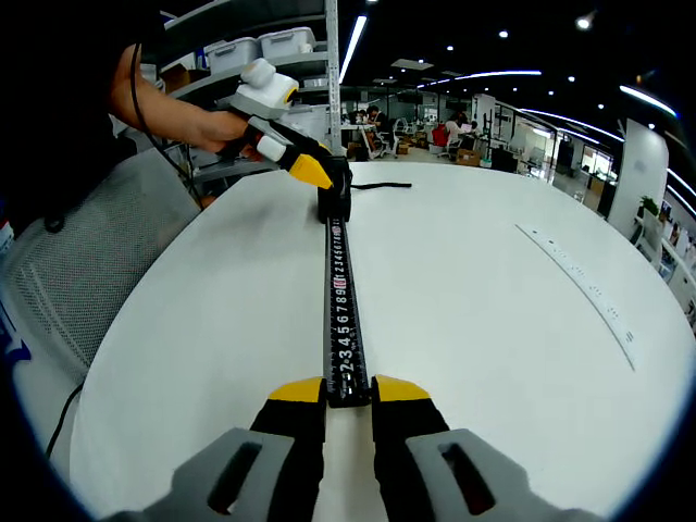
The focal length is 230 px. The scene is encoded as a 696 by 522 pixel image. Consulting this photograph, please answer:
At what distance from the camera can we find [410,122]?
499.1 cm

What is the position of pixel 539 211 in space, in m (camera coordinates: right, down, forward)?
(0.405, -0.123, 0.365)

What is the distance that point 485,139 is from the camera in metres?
3.743

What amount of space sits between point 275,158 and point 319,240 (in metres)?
0.108

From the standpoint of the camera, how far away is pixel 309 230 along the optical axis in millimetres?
290

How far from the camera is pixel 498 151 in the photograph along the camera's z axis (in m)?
3.437

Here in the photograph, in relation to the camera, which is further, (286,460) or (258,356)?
(258,356)

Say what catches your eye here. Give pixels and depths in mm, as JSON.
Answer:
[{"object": "case", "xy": [337, 201], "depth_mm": 283}, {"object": "numbered blade", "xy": [339, 295], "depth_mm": 179}]

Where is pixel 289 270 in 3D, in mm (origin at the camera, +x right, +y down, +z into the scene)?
(-63, 2, 223)

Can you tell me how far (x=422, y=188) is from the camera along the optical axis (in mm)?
423

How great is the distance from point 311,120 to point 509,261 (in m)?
1.223

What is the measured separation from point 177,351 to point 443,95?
6966mm

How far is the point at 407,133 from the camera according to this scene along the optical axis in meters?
4.851

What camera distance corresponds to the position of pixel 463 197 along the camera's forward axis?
0.391 metres

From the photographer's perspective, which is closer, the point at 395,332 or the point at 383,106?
the point at 395,332

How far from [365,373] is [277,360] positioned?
0.062m

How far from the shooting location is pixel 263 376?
13.1 centimetres
